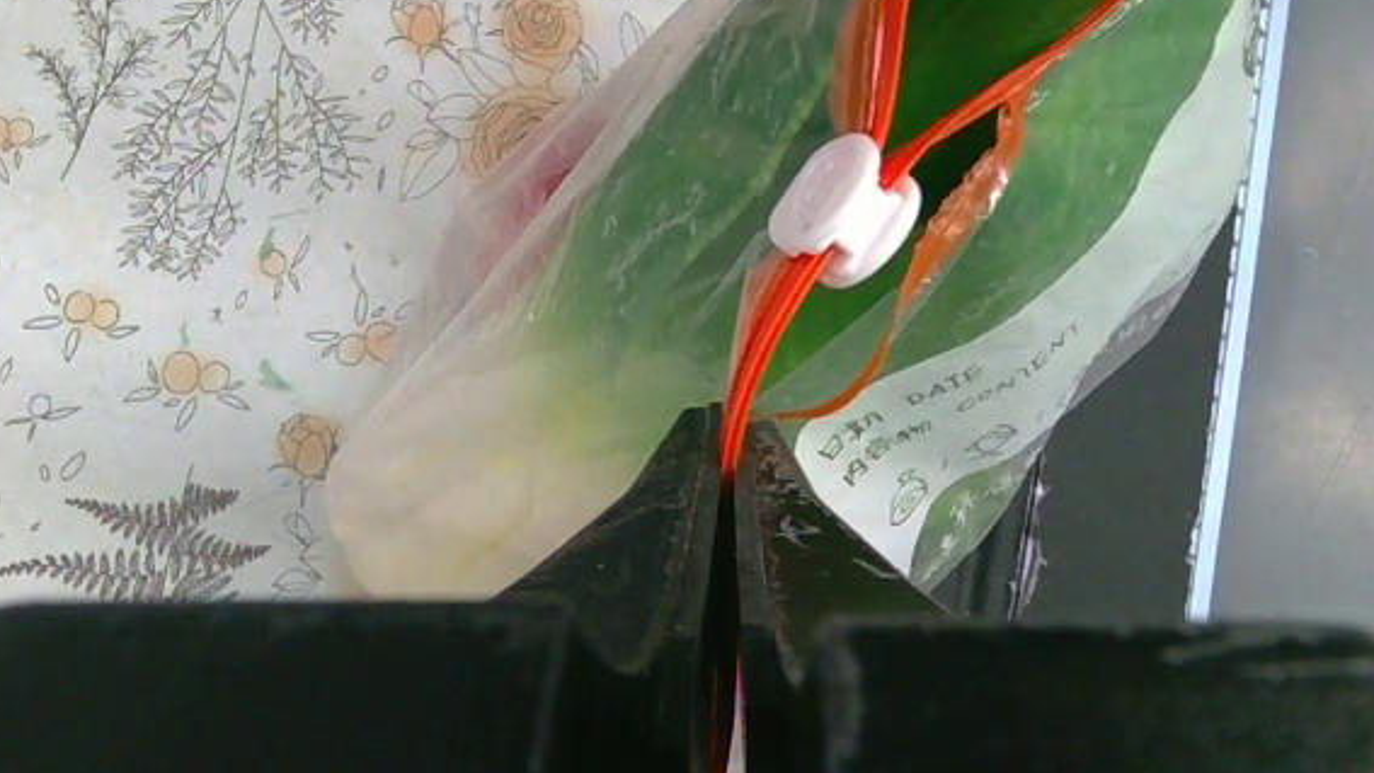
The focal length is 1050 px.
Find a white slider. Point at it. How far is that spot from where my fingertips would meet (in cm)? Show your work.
Where the fingertips would meet: pixel (726, 435), depth ~ 14.9 cm
White slider: pixel (846, 219), depth ~ 11.8 cm
Ahead = object depth - fingertip depth = 11.8 - 14.9 = -3.1 cm
Right of the fingertips ~ 1.4 cm
Down from the fingertips ~ -2.8 cm
Total distance = sqrt(ahead**2 + right**2 + down**2) = sqrt((-3.1)**2 + 1.4**2 + (-2.8)**2) = 4.4 cm
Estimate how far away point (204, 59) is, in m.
0.328
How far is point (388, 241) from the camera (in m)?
0.330
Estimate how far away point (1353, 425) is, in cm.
36.2
